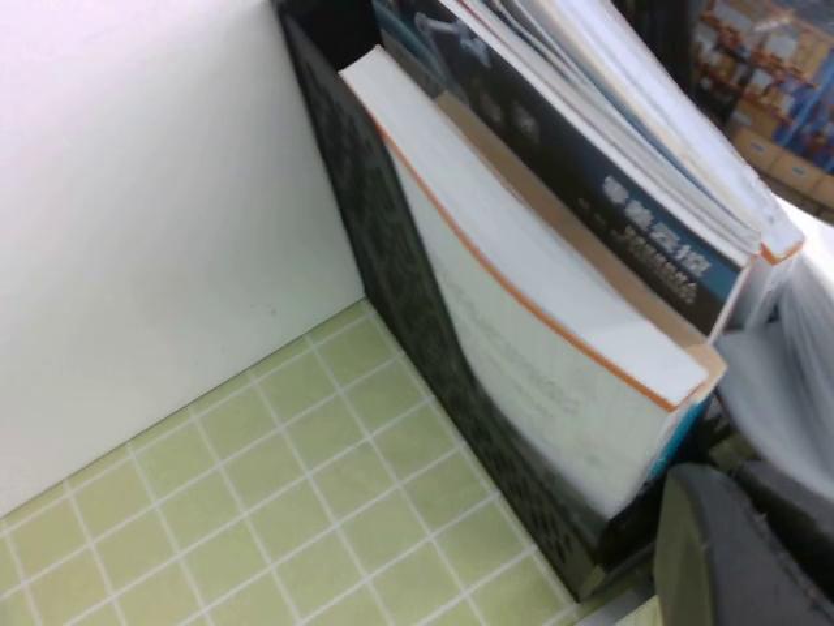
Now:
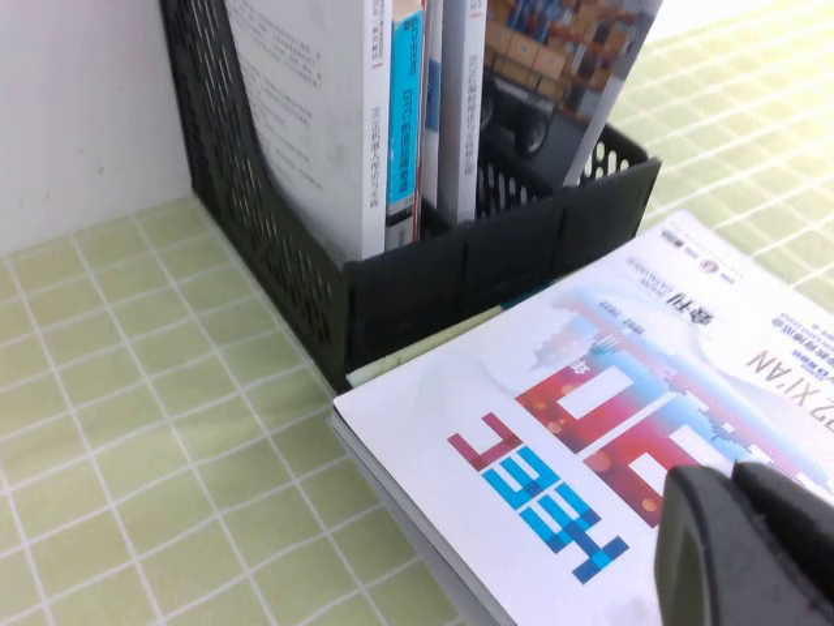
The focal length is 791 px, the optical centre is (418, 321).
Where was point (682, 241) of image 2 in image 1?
out of view
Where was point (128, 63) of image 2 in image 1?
[295, 227]
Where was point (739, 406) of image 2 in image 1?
out of view
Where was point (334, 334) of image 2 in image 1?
[572, 565]
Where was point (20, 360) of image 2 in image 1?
[235, 560]
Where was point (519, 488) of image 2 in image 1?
out of view
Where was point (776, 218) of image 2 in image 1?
out of view
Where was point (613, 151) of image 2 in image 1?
out of view
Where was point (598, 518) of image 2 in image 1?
out of view
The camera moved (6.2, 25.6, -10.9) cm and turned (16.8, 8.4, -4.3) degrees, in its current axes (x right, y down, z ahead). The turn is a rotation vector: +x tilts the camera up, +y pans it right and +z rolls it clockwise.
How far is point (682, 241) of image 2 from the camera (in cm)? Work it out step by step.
Same point in image 1: out of view, so can't triangulate
Depth ~ 54.6 cm
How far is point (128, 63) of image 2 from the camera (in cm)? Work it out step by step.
Same point in image 1: (295, 227)
Lens distortion: small
Without the rotation = (295, 227) rotated by (-16.8, -8.4, 4.3) degrees = (169, 448)
Disparity in y = 448 - 63 = 385 px
Pixels from centre = 448 - 321 = 127 px
Depth = (focal length * move down - pixels from centre * move ahead) / disparity = (791 * 25.6 - 127 * (-10.9)) / 385 = (20249.6 - (-1384.3)) / 385 = 21633.9 / 385 = 56.2 cm
